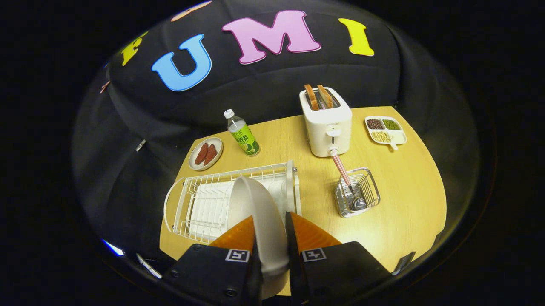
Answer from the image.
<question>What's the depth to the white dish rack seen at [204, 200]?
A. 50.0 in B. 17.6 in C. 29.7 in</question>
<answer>B</answer>
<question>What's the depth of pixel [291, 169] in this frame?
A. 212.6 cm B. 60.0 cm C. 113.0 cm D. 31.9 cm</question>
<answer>D</answer>
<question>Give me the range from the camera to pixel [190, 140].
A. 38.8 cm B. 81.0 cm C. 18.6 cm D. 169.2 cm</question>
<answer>B</answer>
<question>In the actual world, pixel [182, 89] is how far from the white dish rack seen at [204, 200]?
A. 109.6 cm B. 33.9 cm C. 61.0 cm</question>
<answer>C</answer>
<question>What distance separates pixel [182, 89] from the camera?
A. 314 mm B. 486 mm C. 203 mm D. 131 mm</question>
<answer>B</answer>
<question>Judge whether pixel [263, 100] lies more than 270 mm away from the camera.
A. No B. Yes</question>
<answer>B</answer>
